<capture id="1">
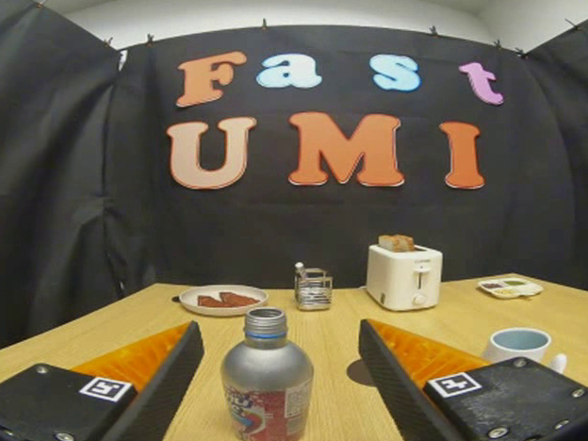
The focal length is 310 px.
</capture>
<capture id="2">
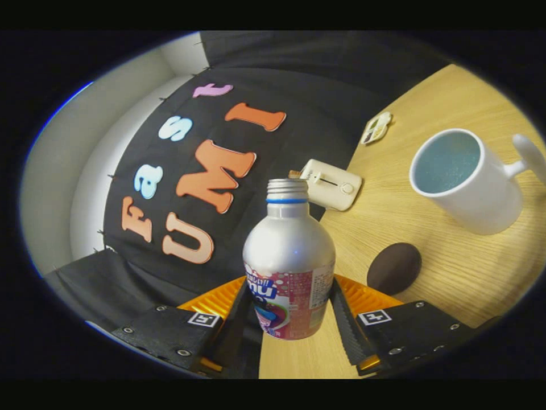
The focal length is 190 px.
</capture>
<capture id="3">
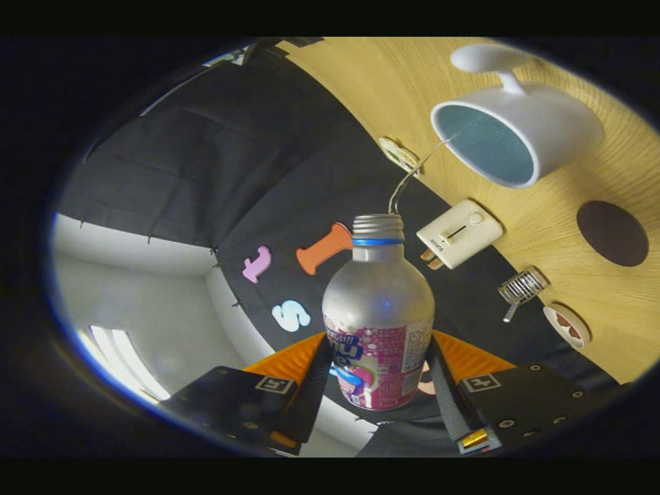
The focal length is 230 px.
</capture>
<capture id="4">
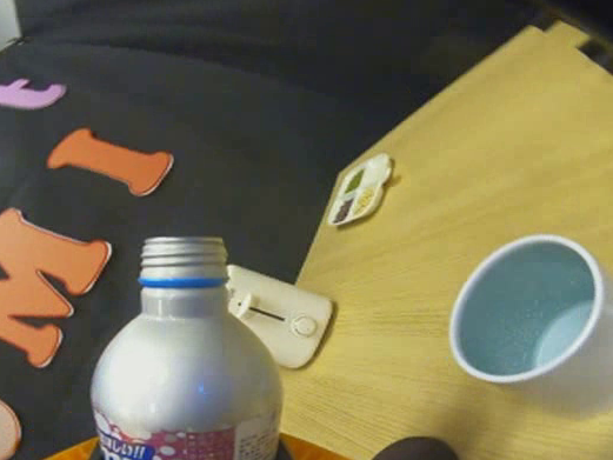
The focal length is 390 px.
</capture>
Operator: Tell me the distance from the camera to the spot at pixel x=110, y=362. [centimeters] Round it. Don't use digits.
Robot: nine centimetres
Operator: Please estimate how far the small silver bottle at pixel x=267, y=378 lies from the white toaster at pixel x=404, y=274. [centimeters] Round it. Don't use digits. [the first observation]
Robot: forty-four centimetres
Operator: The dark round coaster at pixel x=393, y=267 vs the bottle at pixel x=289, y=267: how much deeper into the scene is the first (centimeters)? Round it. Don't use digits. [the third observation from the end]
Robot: ten centimetres
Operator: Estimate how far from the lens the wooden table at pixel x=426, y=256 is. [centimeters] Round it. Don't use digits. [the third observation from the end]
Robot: fifteen centimetres
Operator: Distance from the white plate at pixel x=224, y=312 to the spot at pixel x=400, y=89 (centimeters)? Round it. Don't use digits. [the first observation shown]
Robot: eighty-eight centimetres
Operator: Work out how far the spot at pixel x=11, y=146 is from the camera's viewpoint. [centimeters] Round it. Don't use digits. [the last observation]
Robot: sixty-four centimetres
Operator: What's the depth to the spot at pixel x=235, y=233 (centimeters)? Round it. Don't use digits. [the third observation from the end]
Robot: seventy-eight centimetres
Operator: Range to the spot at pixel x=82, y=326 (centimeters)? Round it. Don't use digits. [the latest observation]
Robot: sixty-one centimetres
